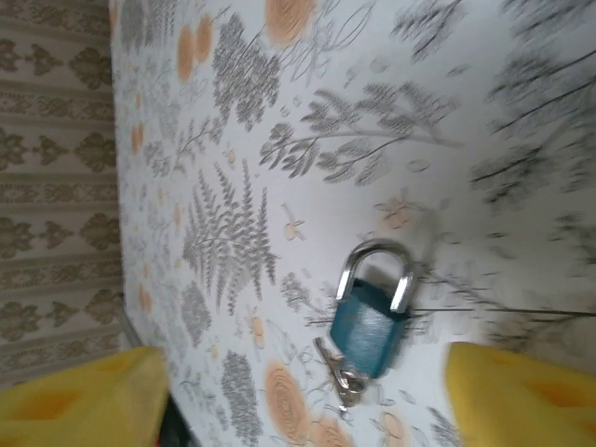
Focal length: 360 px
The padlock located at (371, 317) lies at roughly 11.6 centimetres from the camera.
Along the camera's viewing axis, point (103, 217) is 65.1 centimetres out.
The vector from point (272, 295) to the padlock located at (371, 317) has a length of 8.2 centimetres.
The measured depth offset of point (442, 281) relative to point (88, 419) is 4.2 centimetres.
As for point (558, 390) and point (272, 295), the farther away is point (272, 295).
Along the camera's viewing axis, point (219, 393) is 26.3 centimetres out.
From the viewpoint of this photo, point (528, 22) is 8.1 centimetres away.
